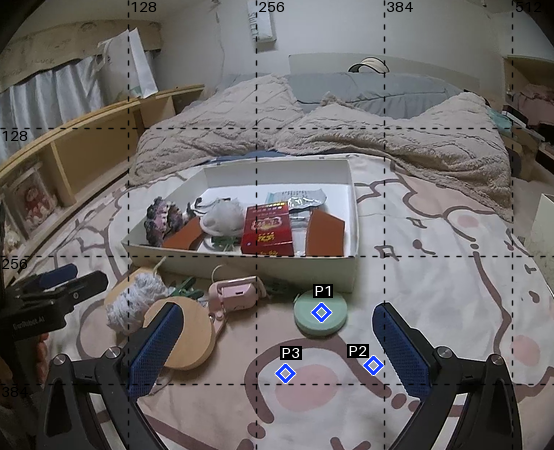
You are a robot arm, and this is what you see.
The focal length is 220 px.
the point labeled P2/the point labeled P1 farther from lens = point labeled P1
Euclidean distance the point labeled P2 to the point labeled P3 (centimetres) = 7.3
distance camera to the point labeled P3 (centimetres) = 15.1
